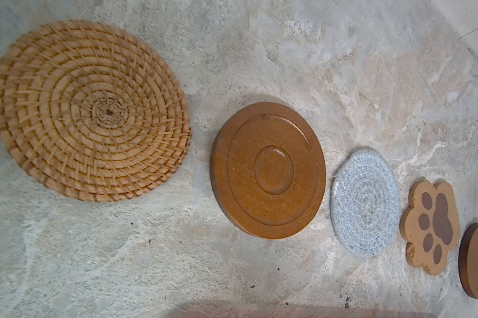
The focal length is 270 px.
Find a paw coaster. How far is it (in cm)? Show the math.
Pixel: (429, 225)
Opposite edges: (422, 181), (437, 274)
Size in the image = √((437 - 422)² + (274 - 181)²) = 94 px
Actual size ≈ 12.1 cm
Depth = focal length × actual size / size in the image = 270 × 12.1 / 94 = 34.8 cm
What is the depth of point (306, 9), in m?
0.263
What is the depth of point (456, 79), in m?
0.407
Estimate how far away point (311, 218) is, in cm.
25.0
